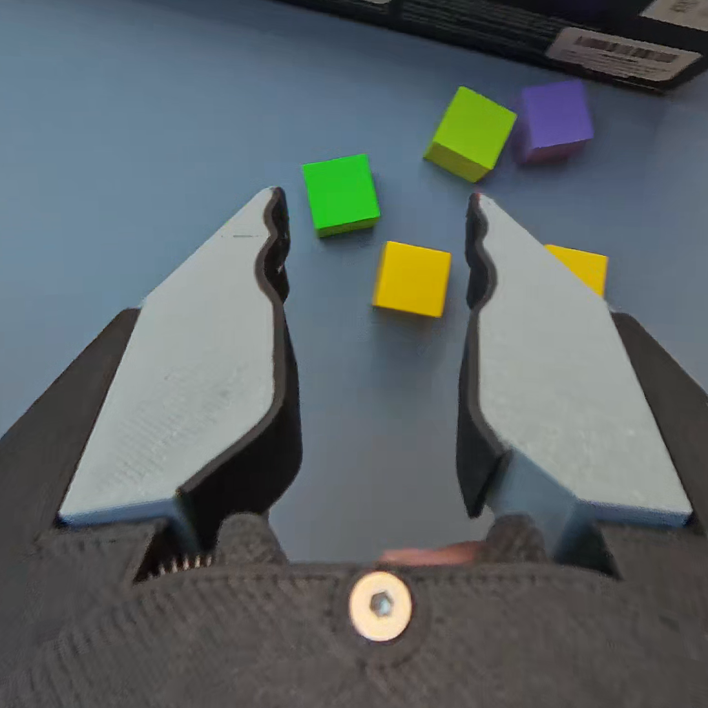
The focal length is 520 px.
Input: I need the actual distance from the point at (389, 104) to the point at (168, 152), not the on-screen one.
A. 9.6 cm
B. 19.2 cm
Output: A
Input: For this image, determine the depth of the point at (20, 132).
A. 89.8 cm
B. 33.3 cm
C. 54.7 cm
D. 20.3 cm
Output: D
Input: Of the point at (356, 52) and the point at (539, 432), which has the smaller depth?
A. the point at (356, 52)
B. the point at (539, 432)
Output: B
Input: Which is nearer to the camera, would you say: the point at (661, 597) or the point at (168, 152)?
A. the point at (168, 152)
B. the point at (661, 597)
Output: B
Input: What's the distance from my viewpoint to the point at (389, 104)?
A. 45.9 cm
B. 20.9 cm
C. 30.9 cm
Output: B
